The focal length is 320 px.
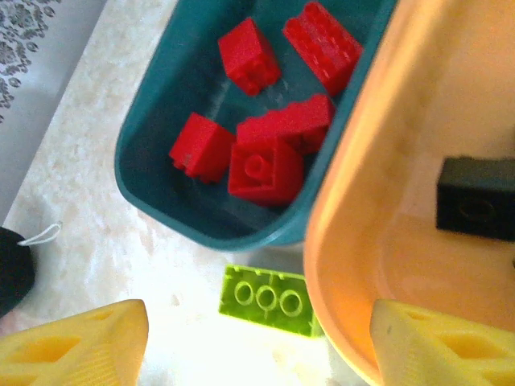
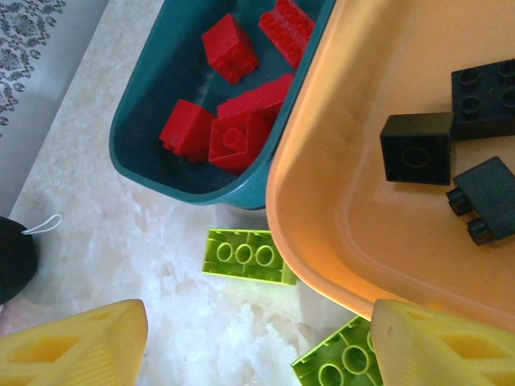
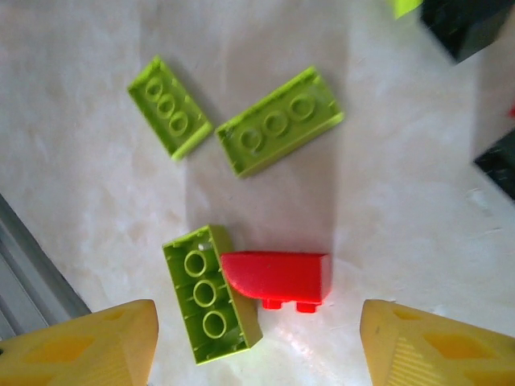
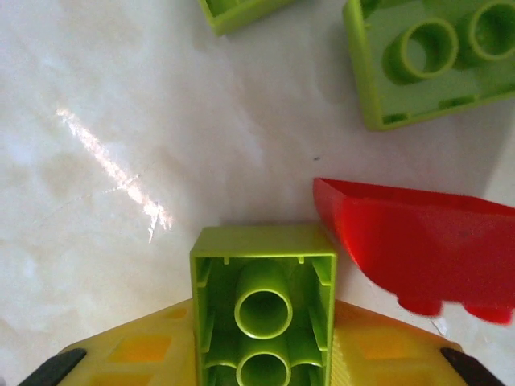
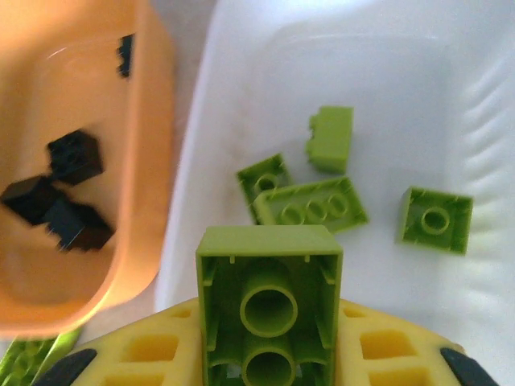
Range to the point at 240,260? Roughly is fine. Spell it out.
Eighty millimetres
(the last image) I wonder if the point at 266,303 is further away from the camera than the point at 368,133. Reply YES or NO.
NO
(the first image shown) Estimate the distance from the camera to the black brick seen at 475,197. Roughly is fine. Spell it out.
One hundred thirty-two millimetres
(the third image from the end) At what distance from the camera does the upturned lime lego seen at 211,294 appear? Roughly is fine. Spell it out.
One hundred sixty-seven millimetres
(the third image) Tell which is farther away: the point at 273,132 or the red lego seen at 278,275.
The point at 273,132
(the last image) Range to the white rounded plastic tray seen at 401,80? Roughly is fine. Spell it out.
Two hundred eight millimetres
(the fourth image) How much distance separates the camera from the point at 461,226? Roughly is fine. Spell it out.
Sixty-one millimetres
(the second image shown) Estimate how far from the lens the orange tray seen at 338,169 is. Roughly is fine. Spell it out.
One hundred ninety-two millimetres
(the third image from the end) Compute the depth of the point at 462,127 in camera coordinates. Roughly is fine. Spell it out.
One hundred forty-seven millimetres
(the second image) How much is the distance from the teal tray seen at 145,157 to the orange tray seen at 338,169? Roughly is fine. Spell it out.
One hundred sixty millimetres
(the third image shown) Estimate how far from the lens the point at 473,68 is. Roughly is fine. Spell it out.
One hundred forty-eight millimetres
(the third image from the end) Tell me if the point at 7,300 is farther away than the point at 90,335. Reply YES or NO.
YES
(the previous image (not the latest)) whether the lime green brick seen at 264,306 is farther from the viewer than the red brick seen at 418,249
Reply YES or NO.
YES
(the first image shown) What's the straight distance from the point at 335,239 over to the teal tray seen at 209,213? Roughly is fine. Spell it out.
One hundred nineteen millimetres
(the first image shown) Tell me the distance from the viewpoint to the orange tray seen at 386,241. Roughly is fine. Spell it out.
One hundred seventy-two millimetres
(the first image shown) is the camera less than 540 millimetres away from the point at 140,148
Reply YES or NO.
YES
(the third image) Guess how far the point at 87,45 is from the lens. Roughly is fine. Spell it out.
Two hundred forty-five millimetres
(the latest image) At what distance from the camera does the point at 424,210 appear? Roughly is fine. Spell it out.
One hundred seventy-one millimetres
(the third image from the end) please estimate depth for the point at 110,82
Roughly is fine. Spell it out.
Two hundred thirty-one millimetres
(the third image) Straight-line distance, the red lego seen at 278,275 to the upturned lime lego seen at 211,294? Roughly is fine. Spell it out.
Forty-seven millimetres
